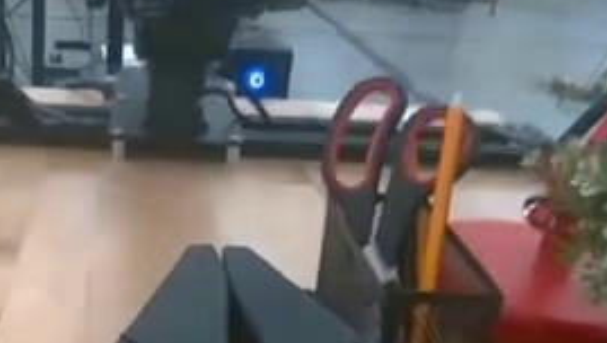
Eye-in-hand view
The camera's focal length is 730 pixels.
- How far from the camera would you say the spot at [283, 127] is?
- 74.0 cm
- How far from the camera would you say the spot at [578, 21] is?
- 458.4 cm
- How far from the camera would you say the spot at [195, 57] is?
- 66.2 cm
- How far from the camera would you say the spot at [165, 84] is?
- 67.1 cm
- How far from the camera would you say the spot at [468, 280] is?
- 34.4 cm
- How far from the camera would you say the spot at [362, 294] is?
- 34.1 cm
